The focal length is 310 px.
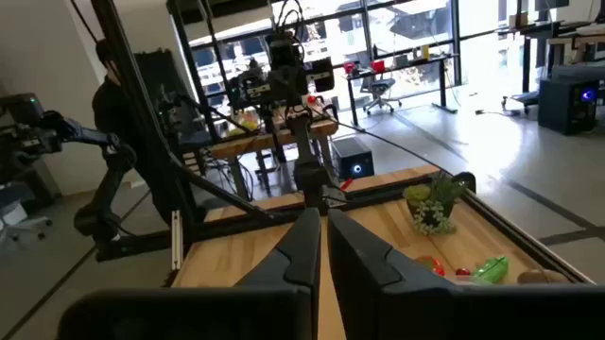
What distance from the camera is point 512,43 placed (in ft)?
13.269

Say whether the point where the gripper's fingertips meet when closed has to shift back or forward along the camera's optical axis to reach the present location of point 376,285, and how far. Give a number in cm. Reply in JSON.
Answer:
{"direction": "back", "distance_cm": 4.9}

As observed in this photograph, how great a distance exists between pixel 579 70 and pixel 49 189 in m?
6.112

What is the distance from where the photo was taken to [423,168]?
966mm

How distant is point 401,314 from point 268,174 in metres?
3.088

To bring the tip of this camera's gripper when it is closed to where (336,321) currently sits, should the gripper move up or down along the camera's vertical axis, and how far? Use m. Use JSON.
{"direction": "down", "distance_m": 0.234}

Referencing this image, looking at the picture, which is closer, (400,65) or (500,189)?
(500,189)

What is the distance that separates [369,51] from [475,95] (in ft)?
5.734

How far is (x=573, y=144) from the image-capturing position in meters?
2.855

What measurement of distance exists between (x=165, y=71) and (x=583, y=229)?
11.936ft

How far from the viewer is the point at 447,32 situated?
4276 mm

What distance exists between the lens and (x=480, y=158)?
9.821 feet

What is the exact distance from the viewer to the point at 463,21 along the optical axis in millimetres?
4194

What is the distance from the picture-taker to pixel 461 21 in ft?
13.764

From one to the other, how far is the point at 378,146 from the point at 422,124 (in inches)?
38.10

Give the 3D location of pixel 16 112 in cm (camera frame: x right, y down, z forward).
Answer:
(-56.1, -11.3, 60.0)

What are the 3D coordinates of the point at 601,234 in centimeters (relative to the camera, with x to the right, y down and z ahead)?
(175.0, 37.6, 177.6)

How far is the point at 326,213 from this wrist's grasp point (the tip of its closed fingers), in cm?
72.6

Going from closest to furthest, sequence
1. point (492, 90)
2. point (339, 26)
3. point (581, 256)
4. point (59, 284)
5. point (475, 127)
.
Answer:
1. point (581, 256)
2. point (59, 284)
3. point (475, 127)
4. point (339, 26)
5. point (492, 90)

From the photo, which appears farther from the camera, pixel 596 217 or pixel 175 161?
pixel 596 217

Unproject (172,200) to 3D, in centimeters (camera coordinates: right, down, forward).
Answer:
(-33.8, 8.0, 80.5)

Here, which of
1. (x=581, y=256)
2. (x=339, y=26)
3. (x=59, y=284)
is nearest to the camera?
(x=581, y=256)

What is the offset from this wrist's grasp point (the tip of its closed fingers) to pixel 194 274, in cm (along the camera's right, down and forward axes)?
(-26.3, 22.7, 61.2)

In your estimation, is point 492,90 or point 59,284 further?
point 492,90

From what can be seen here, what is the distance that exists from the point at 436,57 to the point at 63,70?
15.416ft

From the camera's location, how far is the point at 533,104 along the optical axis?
3772 millimetres

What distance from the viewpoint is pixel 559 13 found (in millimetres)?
3516
